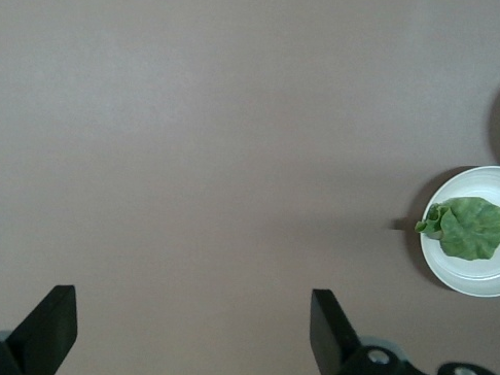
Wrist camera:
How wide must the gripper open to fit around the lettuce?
Roughly 11.0 centimeters.

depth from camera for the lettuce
Roughly 59.2 centimeters.

